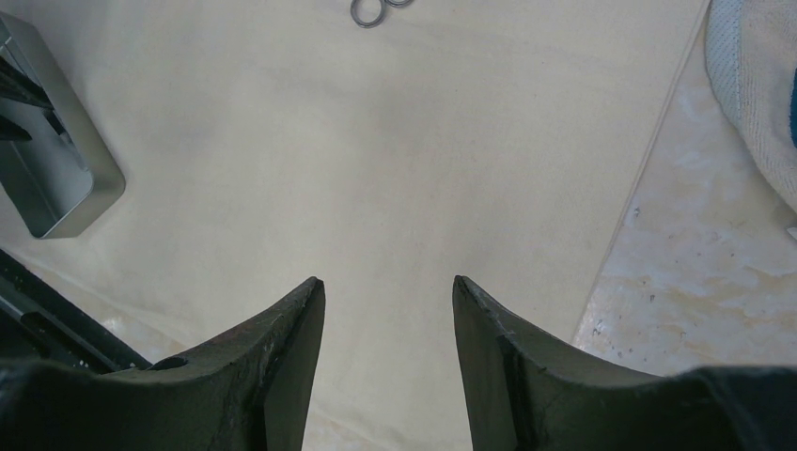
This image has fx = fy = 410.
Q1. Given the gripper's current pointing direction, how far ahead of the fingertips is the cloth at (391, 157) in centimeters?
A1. Roughly 15.2 cm ahead of the tips.

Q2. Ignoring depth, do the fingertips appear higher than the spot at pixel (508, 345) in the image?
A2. Yes.

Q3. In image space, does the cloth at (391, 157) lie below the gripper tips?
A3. No.

